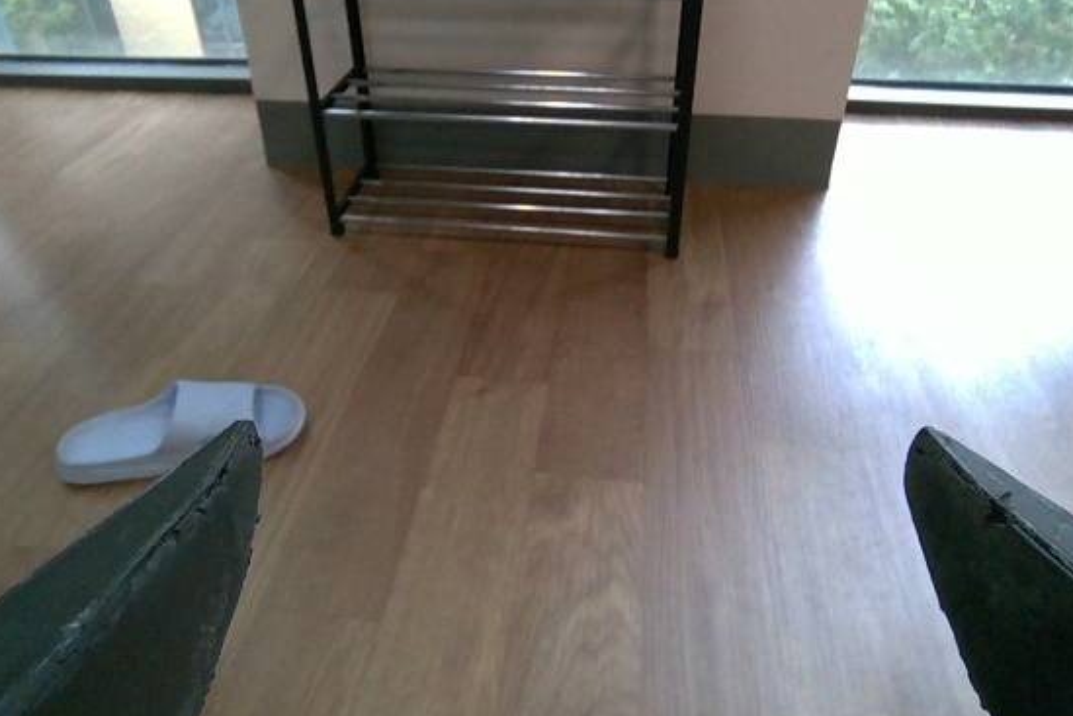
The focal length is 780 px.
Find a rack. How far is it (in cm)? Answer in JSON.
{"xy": [378, 98], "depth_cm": 129.4}
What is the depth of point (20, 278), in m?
1.044
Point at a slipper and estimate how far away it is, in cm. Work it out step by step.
Pixel: (143, 441)
Edge pixels: (57, 448), (301, 404)
Apparent size = sqrt((301 - 57)^2 + (448 - 404)^2) = 248 px
Real size ≈ 24.5 cm
Distance from the camera = focal length * real size / apparent size = 780 * 24.5 / 248 = 77.1 cm
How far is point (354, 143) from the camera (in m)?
1.362
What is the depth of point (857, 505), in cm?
71.3
